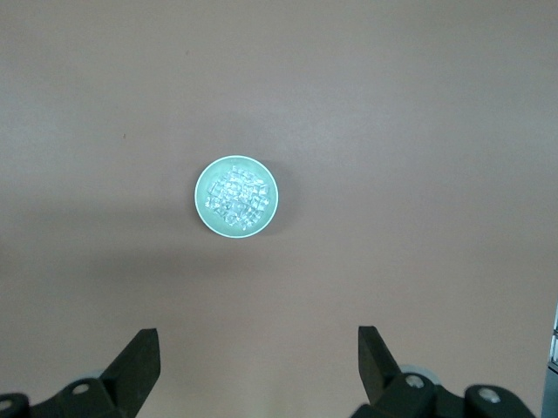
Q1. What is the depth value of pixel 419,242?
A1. Estimated at 63.6 centimetres.

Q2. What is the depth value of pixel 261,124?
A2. Estimated at 58.7 centimetres.

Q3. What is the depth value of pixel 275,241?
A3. Estimated at 61.6 centimetres.

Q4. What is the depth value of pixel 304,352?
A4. Estimated at 65.0 centimetres.

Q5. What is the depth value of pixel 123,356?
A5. Estimated at 12.3 centimetres.

